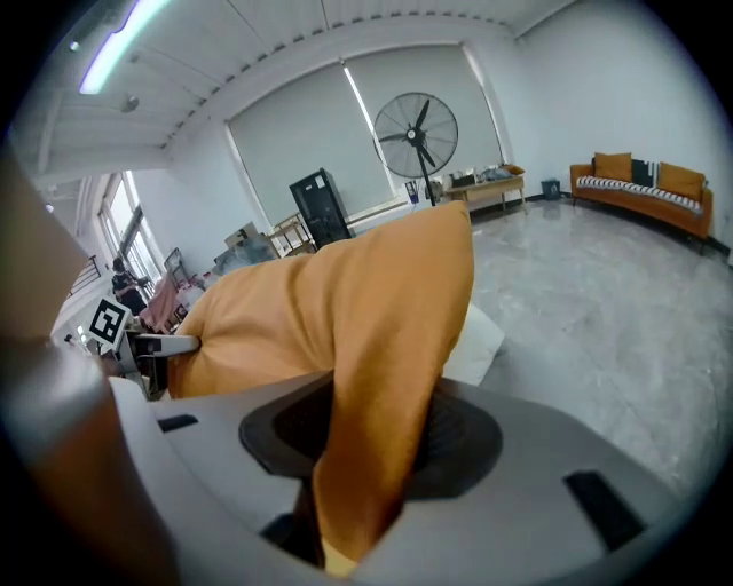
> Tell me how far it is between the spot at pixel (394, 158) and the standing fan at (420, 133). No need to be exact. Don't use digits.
thirty-four centimetres
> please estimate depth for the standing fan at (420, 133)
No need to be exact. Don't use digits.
one hundred eighteen centimetres
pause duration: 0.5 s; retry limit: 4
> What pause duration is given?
The pause duration is 0.5 s.
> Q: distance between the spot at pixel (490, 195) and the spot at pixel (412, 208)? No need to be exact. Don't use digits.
ninety-four centimetres
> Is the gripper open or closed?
Closed on an orange item
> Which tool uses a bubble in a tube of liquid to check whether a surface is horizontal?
A spirit level uses a bubble to check that.
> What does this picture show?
A gripper holds an orange cushion-like item in a bright room with a large black fan, covered windows and an orange sofa against the wall.
